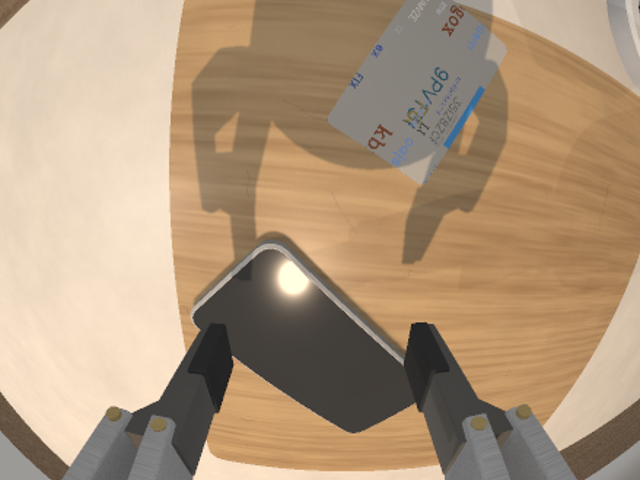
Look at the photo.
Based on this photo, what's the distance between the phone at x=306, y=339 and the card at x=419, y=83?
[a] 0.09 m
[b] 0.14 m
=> b
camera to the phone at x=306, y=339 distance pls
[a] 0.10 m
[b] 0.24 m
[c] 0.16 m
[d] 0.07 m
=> c
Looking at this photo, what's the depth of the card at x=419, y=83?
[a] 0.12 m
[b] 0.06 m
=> a
